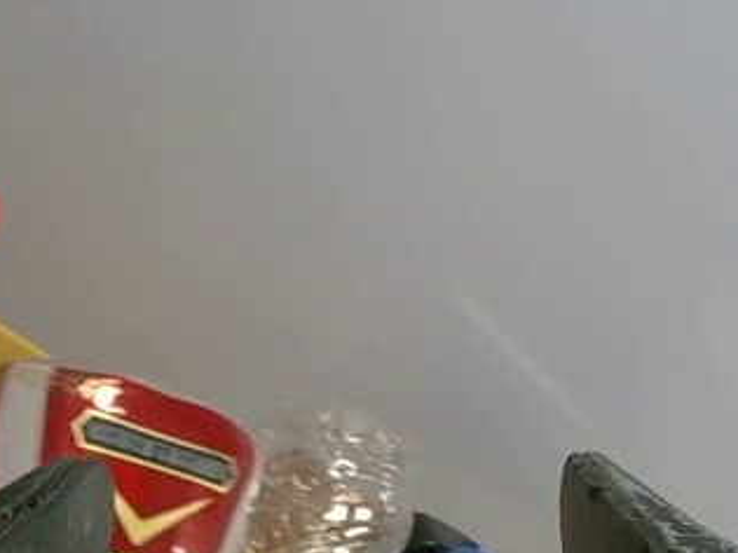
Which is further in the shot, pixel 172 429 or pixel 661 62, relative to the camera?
pixel 661 62

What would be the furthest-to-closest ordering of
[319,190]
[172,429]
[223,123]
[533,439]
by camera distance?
[533,439] > [319,190] > [223,123] > [172,429]

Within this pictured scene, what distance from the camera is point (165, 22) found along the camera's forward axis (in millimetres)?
348

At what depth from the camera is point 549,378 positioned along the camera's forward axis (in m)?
0.535

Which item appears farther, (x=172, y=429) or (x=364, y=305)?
(x=364, y=305)

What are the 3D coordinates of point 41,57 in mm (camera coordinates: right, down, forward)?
(-110, -73, 340)

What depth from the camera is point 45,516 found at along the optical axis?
118 millimetres

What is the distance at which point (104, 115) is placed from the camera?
36.0 centimetres

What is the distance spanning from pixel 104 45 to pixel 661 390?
0.373 meters

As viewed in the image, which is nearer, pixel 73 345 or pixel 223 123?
pixel 223 123

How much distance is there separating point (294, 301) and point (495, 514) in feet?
0.777

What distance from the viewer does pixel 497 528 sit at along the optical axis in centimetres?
61.8

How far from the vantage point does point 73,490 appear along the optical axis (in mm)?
128

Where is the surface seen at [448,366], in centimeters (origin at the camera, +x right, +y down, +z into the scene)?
(4.0, 4.5, 50.4)

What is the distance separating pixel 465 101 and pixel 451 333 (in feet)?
0.420

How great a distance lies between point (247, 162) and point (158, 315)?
7.9 centimetres

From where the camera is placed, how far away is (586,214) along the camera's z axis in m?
0.463

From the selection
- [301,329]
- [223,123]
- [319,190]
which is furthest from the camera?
[301,329]

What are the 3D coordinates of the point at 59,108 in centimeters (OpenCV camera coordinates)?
(-10.7, -5.8, 35.4)

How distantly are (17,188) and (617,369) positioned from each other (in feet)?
1.077

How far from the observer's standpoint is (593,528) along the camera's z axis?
0.407ft

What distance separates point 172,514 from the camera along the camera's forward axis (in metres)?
0.218

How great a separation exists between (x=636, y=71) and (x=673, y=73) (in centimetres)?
1.9
